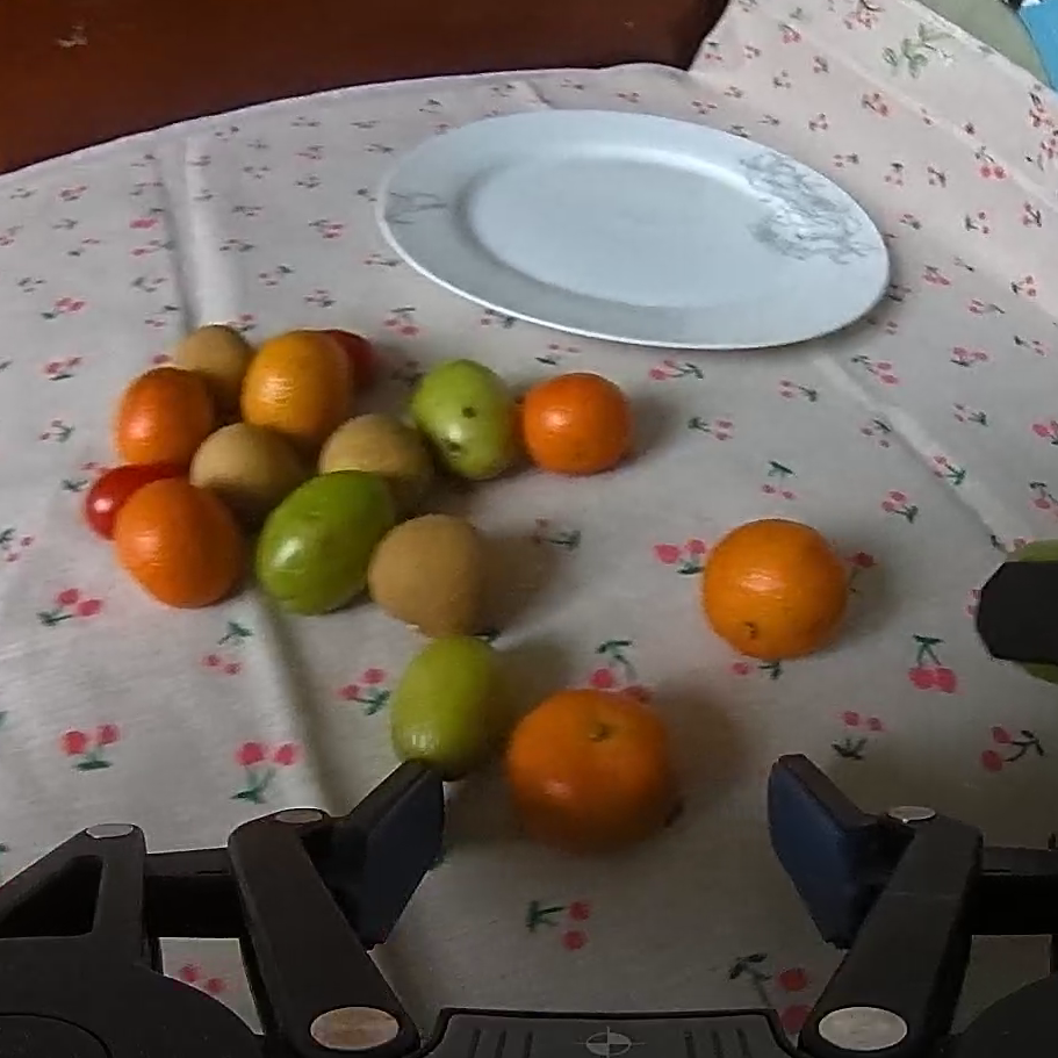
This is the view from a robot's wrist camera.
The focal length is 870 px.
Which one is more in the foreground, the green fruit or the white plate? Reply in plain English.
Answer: Going with the green fruit.
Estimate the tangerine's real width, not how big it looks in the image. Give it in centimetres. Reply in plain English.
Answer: Something like 3.1 cm.
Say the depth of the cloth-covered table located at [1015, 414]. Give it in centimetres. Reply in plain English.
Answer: 27.9 cm or so.
